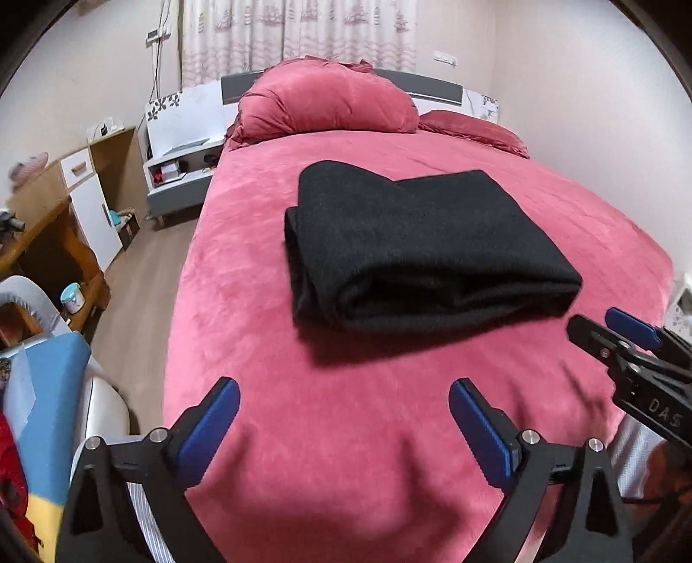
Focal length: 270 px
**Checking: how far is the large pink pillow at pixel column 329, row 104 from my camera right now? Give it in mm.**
Roughly 864 mm.

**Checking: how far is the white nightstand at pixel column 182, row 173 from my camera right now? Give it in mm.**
Roughly 1299 mm.

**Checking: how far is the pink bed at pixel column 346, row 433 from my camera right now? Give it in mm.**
Roughly 168 mm.

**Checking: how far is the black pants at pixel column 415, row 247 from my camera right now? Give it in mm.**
Roughly 173 mm.

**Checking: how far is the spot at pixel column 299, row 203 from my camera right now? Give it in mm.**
Roughly 244 mm.

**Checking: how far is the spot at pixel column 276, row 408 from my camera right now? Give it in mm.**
Roughly 181 mm.

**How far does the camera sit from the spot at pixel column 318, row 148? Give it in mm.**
Roughly 680 mm.

